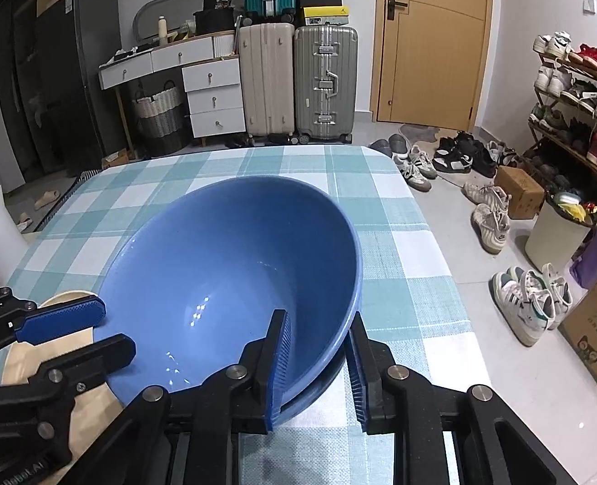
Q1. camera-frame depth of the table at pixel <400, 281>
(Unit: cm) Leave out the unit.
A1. 29.3

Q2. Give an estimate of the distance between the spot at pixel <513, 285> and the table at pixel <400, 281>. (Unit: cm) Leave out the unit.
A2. 80.0

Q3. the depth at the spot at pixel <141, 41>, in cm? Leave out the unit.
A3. 159.8

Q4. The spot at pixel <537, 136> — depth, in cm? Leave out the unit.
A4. 132.4

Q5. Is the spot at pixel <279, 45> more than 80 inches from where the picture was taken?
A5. Nope.

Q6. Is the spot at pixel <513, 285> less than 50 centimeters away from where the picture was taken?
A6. Nope.

